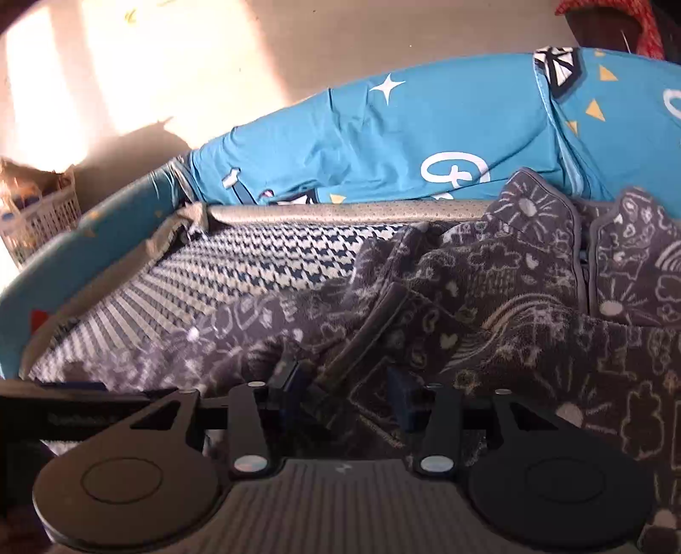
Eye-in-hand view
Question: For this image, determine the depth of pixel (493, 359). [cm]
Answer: Depth: 13.9 centimeters.

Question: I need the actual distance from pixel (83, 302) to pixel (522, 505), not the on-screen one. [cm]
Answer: It's about 64.0 centimeters.

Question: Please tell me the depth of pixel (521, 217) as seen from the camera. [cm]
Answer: The depth is 20.3 centimeters.

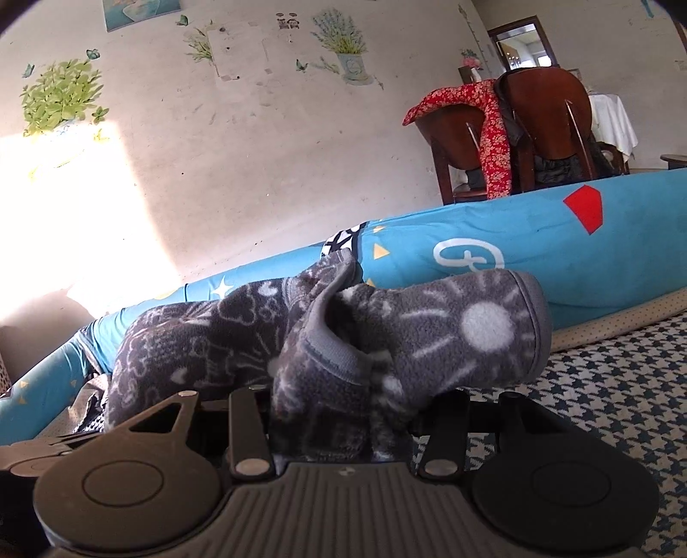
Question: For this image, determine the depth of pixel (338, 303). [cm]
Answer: Depth: 10.5 centimeters.

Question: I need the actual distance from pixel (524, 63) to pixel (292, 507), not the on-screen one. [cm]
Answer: It's about 382.2 centimeters.

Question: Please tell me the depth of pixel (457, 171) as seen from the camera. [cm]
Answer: The depth is 131.5 centimeters.

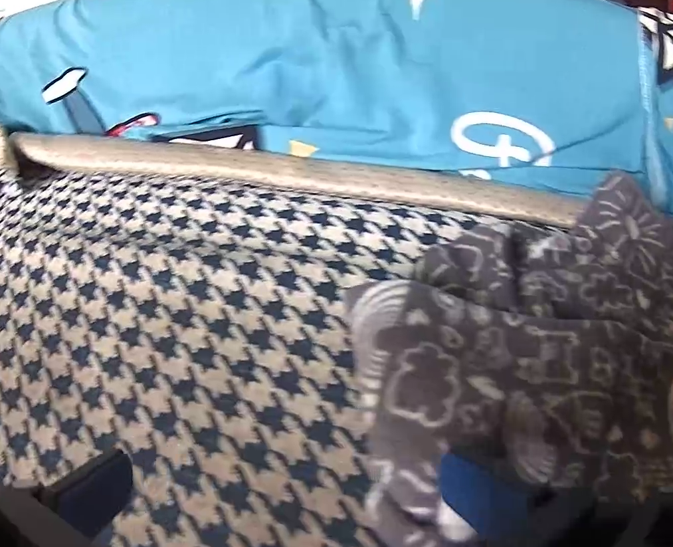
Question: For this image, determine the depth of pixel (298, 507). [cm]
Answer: Depth: 18.9 centimeters.

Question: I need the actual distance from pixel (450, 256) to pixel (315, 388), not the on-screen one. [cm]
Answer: It's about 10.2 centimeters.

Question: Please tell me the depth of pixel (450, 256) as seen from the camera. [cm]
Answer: The depth is 26.6 centimeters.

